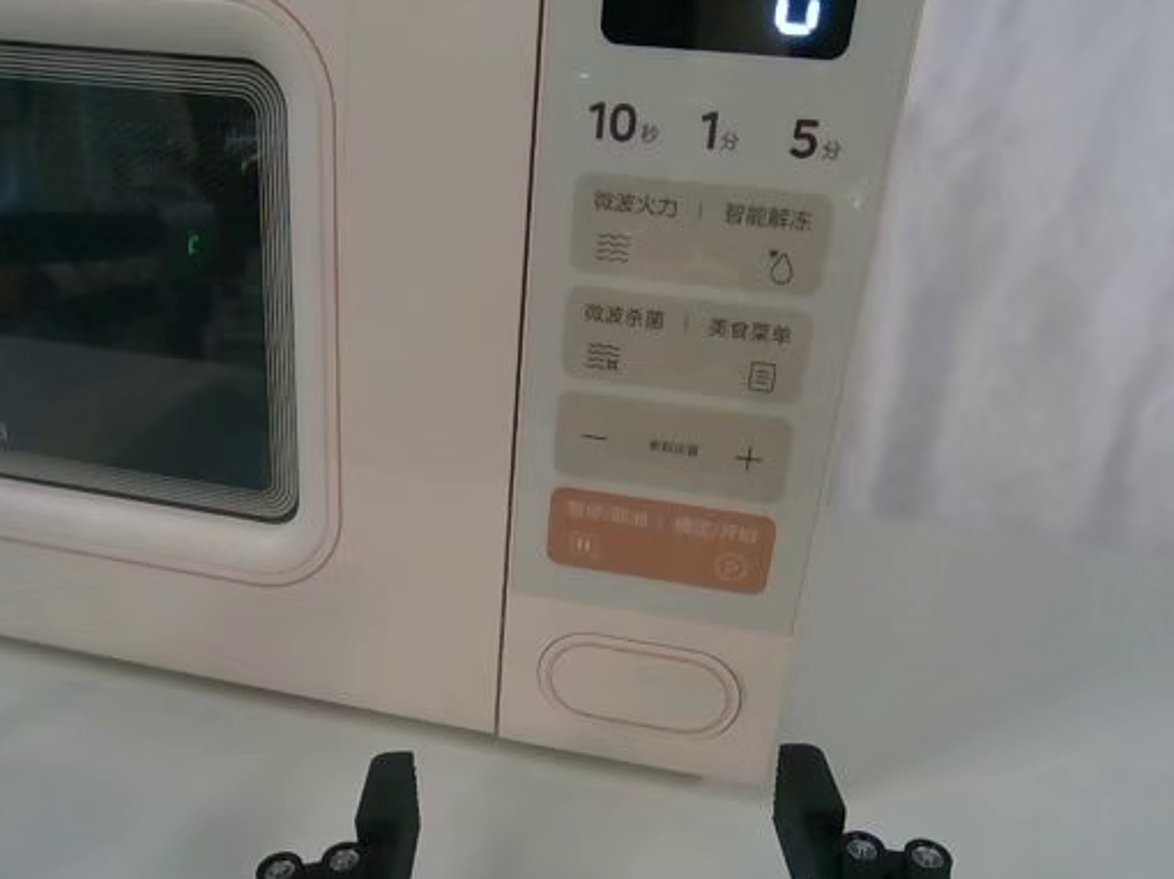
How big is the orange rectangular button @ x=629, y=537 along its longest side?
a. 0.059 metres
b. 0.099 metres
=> a
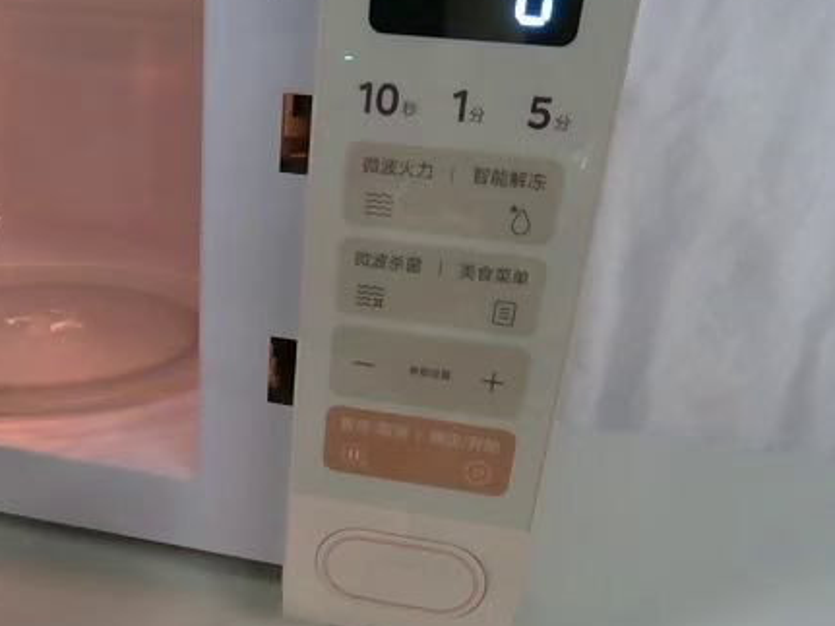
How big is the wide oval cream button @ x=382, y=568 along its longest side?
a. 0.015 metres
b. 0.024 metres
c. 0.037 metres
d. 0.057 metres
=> d
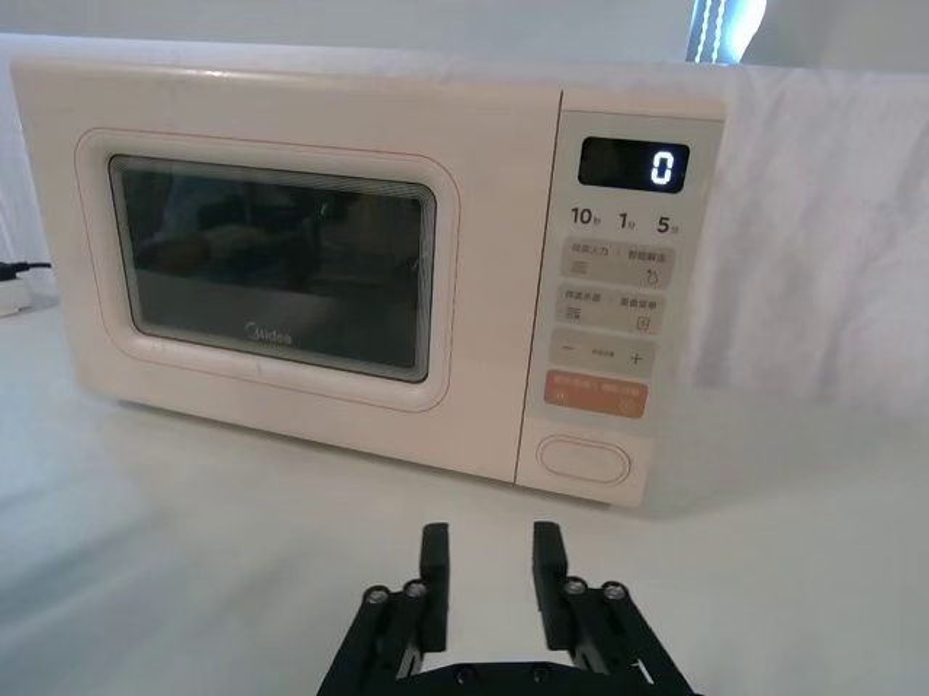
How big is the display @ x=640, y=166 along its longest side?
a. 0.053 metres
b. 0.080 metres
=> a
